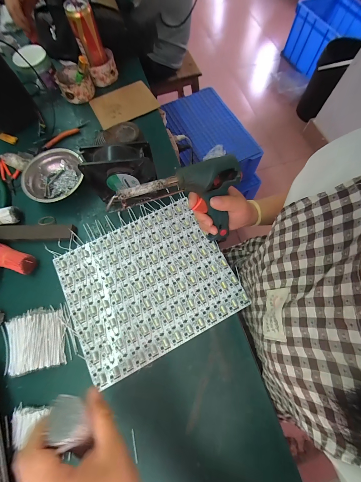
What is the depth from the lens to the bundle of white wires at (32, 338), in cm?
34.5
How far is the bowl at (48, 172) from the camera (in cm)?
45.0
